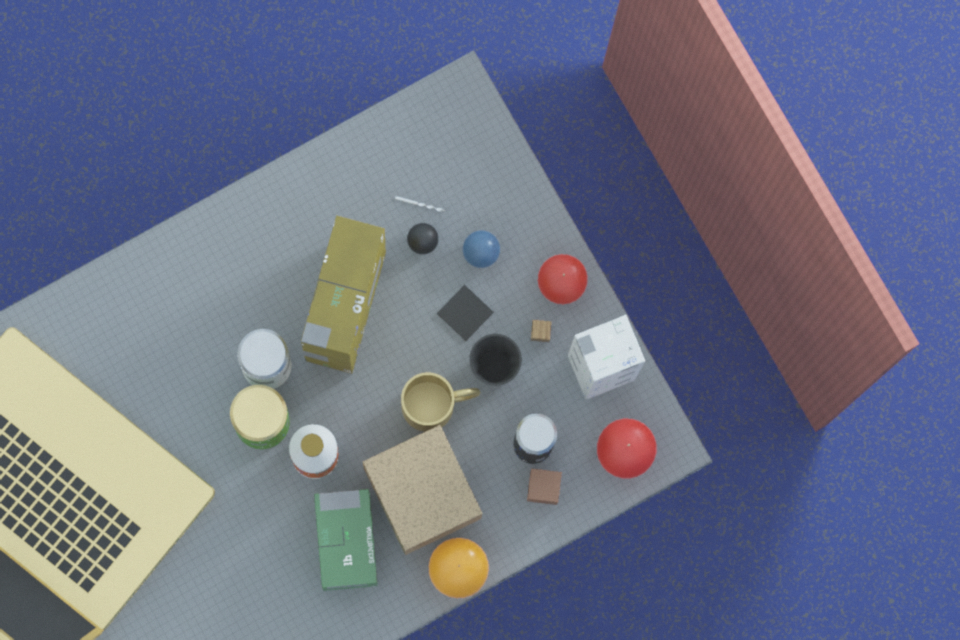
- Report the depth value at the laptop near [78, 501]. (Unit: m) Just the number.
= 4.29
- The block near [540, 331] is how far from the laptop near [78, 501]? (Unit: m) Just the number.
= 0.65
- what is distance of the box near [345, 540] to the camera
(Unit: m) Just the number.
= 4.24
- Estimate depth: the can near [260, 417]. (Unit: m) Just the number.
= 4.21
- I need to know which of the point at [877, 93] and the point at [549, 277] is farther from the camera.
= point at [877, 93]
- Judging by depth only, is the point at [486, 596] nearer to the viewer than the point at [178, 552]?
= no
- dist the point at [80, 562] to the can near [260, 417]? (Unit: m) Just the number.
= 0.32
